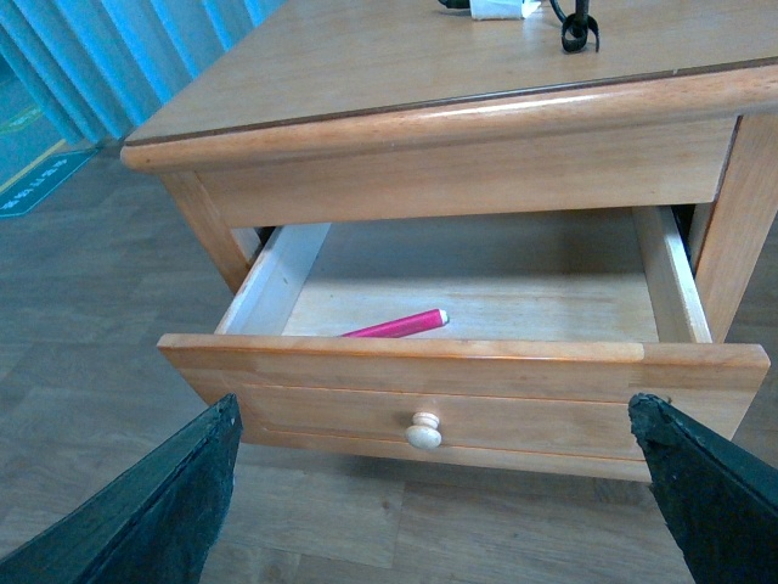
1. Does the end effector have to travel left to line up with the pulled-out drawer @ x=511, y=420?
No
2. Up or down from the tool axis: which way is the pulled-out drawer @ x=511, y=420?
down
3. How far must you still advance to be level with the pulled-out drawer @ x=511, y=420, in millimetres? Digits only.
155
